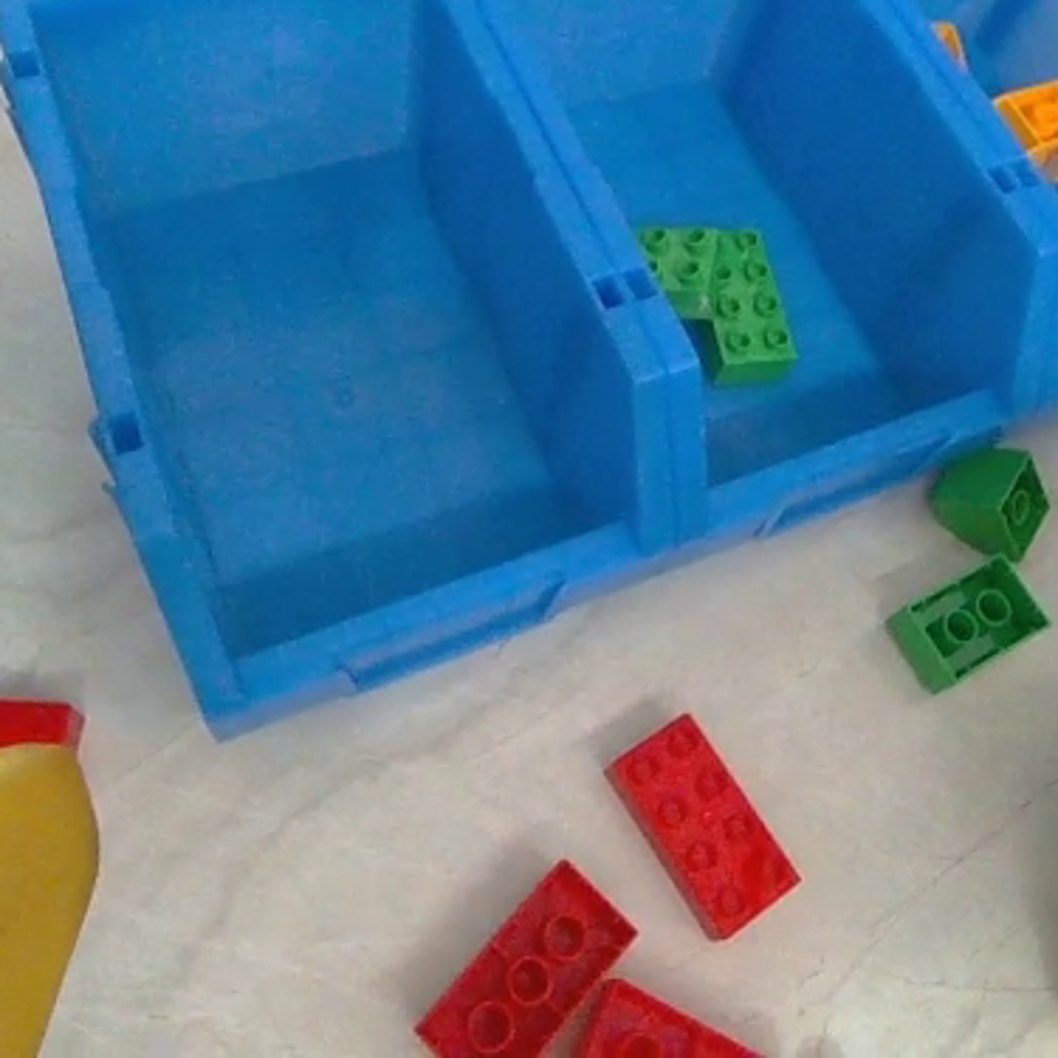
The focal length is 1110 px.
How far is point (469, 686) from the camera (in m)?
0.384
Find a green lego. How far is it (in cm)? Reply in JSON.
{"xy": [969, 622], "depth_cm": 40.4}
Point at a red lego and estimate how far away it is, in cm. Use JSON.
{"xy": [732, 873], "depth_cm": 35.1}
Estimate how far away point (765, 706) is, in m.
0.397
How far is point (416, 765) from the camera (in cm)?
36.9
